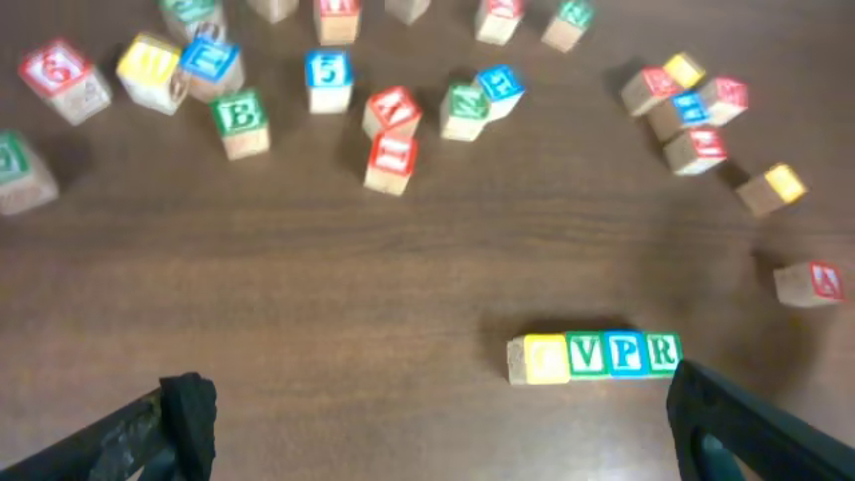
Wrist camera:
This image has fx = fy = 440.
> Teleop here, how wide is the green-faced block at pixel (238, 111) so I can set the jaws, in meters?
Around 0.030 meters
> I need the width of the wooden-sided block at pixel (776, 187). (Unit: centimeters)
Around 3.1 centimeters
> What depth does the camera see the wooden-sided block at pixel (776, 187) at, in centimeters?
Around 38.7 centimeters
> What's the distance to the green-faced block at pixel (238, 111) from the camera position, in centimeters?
Around 29.3 centimeters
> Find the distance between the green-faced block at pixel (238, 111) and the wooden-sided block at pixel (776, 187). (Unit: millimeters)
Around 455 millimeters
